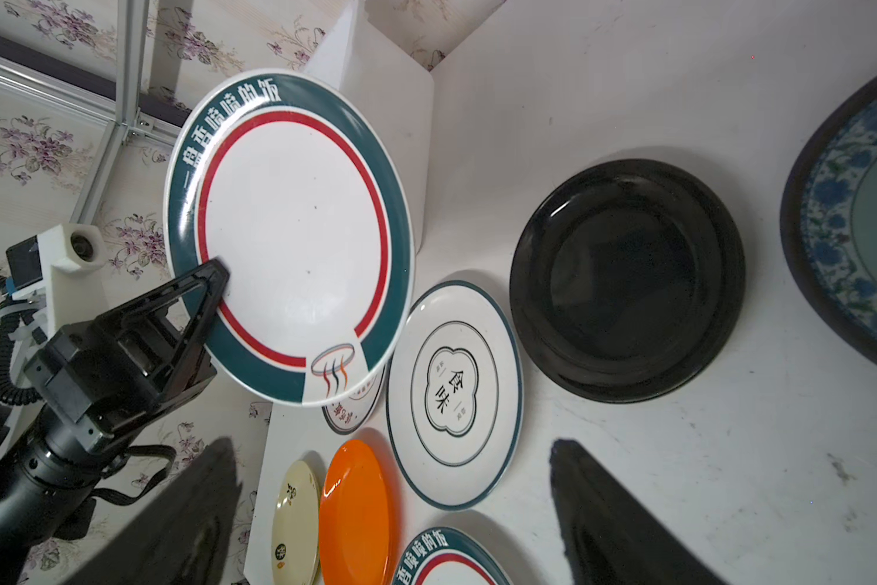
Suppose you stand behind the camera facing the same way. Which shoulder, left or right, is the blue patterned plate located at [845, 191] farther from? left
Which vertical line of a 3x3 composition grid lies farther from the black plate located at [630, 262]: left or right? left
